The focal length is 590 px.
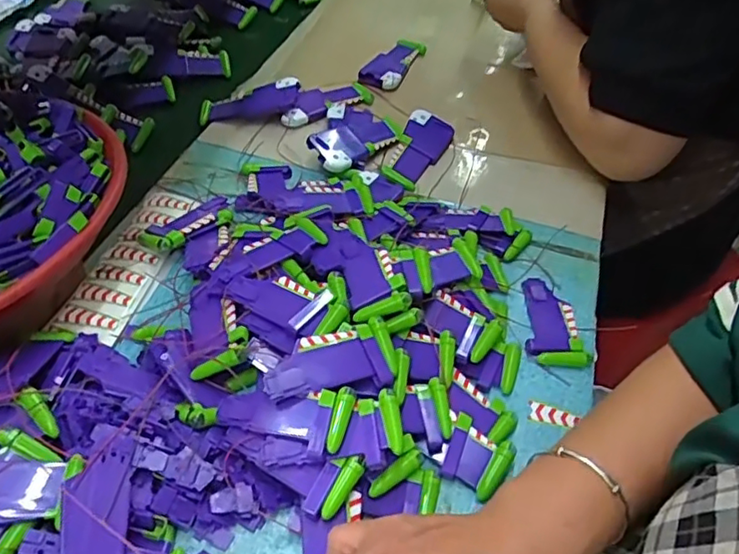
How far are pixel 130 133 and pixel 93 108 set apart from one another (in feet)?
0.156

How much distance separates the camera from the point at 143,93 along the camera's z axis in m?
0.719

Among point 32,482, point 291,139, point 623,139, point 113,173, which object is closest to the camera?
point 32,482

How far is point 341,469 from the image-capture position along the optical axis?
0.372 meters

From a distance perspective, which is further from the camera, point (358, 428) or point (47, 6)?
point (47, 6)

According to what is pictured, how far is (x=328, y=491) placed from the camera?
0.368 m

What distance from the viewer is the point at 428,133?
666mm

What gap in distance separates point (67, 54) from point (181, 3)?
0.239 metres

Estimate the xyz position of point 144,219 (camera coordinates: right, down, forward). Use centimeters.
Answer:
(-21.0, -5.4, 54.7)

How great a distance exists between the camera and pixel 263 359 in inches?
16.66

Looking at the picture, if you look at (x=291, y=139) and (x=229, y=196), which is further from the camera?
(x=291, y=139)

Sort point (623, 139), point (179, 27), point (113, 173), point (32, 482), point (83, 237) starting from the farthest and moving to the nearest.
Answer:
1. point (179, 27)
2. point (623, 139)
3. point (113, 173)
4. point (83, 237)
5. point (32, 482)

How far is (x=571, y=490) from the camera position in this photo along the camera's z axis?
333 millimetres

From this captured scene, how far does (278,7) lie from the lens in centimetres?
91.4

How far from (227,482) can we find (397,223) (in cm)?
26.6

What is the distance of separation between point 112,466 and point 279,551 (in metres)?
0.116

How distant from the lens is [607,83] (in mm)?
615

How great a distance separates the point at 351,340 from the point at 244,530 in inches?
5.49

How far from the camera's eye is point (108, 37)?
2.536ft

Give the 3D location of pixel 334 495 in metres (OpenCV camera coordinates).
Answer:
(-0.022, 0.135, 0.367)

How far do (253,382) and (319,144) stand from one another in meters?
0.284

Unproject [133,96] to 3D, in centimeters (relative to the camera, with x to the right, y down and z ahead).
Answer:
(-29.0, -22.2, 71.6)
